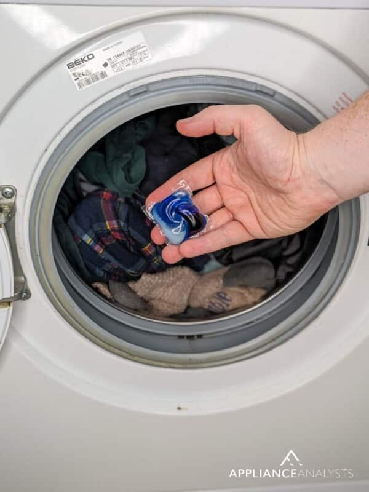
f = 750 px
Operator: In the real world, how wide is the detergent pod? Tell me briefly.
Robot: 4.5 centimetres
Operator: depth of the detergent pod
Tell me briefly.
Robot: About 70.7 centimetres from the camera.
